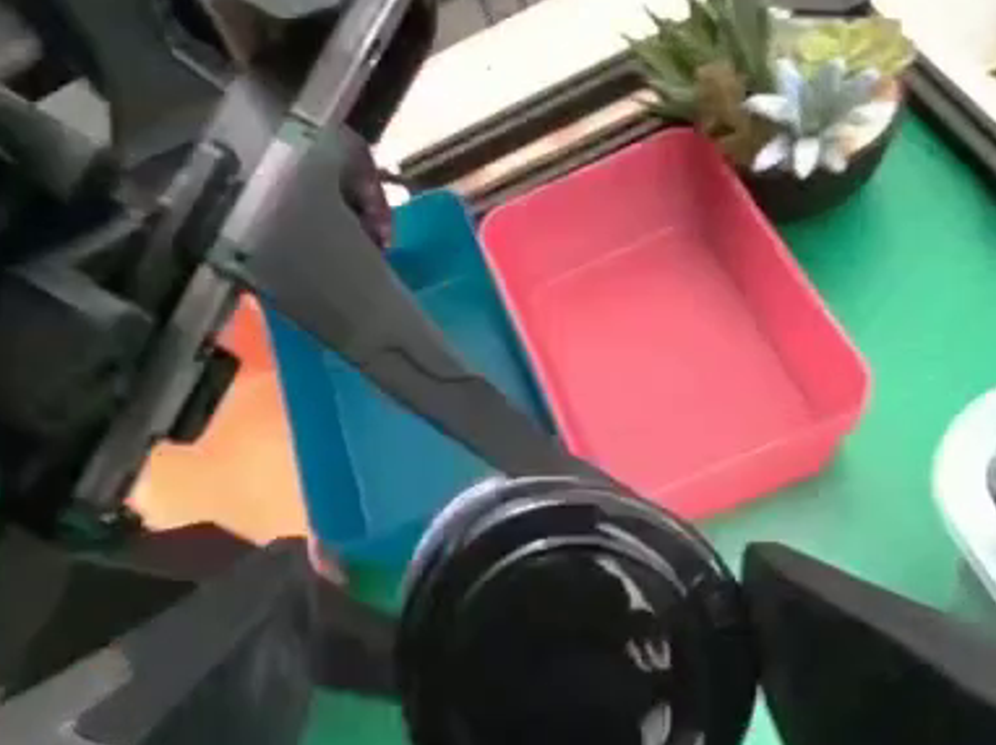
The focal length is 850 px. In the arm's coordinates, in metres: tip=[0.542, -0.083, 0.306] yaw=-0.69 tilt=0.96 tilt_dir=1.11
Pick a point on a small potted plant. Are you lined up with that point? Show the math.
Small potted plant: pixel (773, 74)
Going straight down, the gripper lands at: (534, 574)
Offset right in the picture ≈ 0.087 m
Offset up in the picture ≈ 0.312 m
Picture right, in the arm's axes = (cos(yaw), sin(yaw)) = (cos(-0.69), sin(-0.69)) = (0.771, -0.637)
Picture up, in the arm's axes = (-sin(yaw), cos(yaw)) = (0.637, 0.771)
Move = offset right × picture right + offset up × picture up = 0.087 × (0.771, -0.637) + 0.312 × (0.637, 0.771) = (0.266, 0.185) m
Goal = tip + move = (0.542, -0.083) + (0.266, 0.185) = (0.808, 0.102) m
Distance to move = √(0.266² + 0.185²) = 0.324 m
Lined up (within 0.02 m)? 0.324 ≥ 0.02, so no
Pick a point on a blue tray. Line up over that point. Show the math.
Blue tray: pixel (368, 451)
Going straight down, the gripper lands at: (534, 574)
Offset right in the picture ≈ -0.156 m
Offset up in the picture ≈ 0.206 m
Picture right, in the arm's axes = (cos(yaw), sin(yaw)) = (cos(-0.69), sin(-0.69)) = (0.771, -0.637)
Picture up, in the arm's axes = (-sin(yaw), cos(yaw)) = (0.637, 0.771)
Move = offset right × picture right + offset up × picture up = -0.156 × (0.771, -0.637) + 0.206 × (0.637, 0.771) = (0.011, 0.258) m
Goal = tip + move = (0.542, -0.083) + (0.011, 0.258) = (0.553, 0.175) m
Distance to move = √(0.011² + 0.258²) = 0.258 m
Lined up before moving (within 0.02 m)? 0.258 ≥ 0.02, so no
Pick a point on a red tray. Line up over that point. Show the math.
Red tray: pixel (679, 334)
Going straight down, the gripper lands at: (534, 574)
Offset right in the picture ≈ 0.025 m
Offset up in the picture ≈ 0.248 m
Picture right, in the arm's axes = (cos(yaw), sin(yaw)) = (cos(-0.69), sin(-0.69)) = (0.771, -0.637)
Picture up, in the arm's axes = (-sin(yaw), cos(yaw)) = (0.637, 0.771)
Move = offset right × picture right + offset up × picture up = 0.025 × (0.771, -0.637) + 0.248 × (0.637, 0.771) = (0.177, 0.175) m
Goal = tip + move = (0.542, -0.083) + (0.177, 0.175) = (0.719, 0.092) m
Distance to move = √(0.177² + 0.175²) = 0.249 m
Lined up before moving (within 0.02 m)? 0.249 ≥ 0.02, so no
